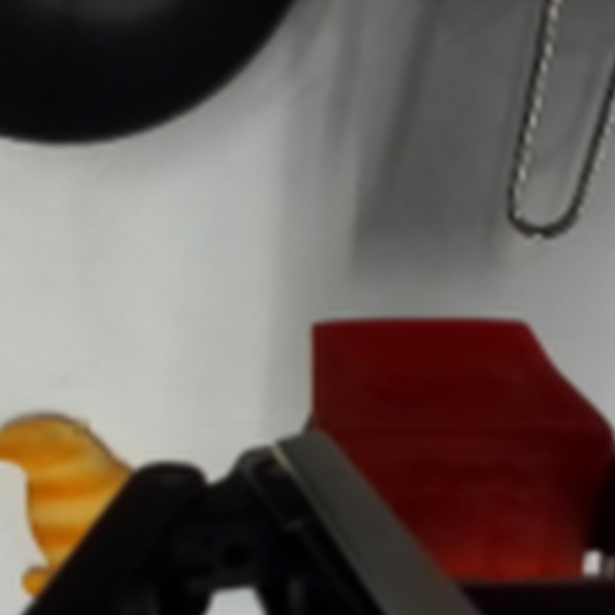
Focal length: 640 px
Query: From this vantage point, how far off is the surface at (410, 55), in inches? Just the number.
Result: 10.0
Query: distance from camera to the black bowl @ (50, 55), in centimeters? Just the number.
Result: 24.1
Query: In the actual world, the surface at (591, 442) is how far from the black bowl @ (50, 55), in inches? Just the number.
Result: 8.9
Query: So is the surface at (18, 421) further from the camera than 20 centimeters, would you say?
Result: Yes
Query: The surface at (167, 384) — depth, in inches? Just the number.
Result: 11.9
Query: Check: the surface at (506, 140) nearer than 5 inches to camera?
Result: No
